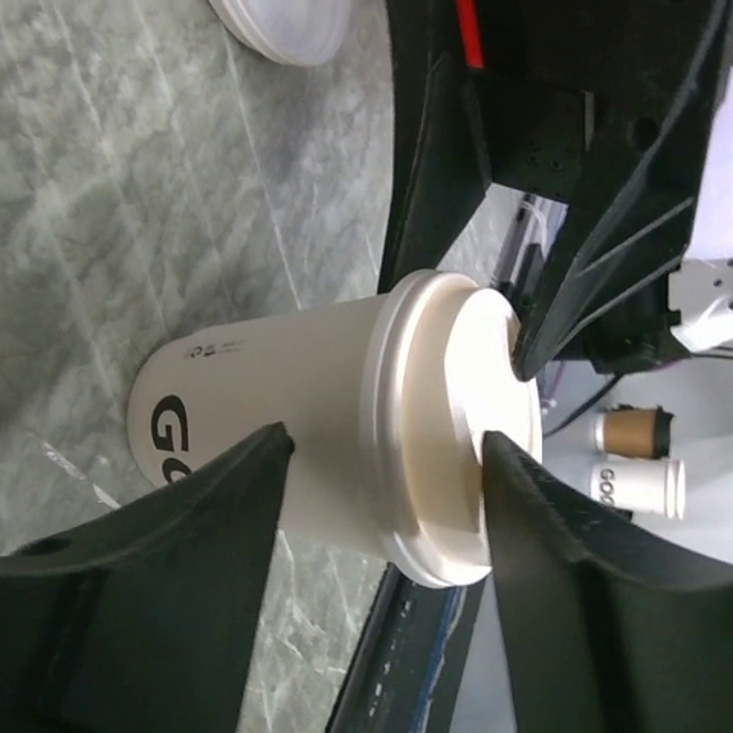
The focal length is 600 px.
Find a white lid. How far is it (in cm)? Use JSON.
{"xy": [293, 31], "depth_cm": 26.4}
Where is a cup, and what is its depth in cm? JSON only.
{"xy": [388, 385], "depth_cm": 14.3}
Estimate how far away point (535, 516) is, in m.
0.091
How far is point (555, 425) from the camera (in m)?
0.686
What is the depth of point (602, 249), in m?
0.183
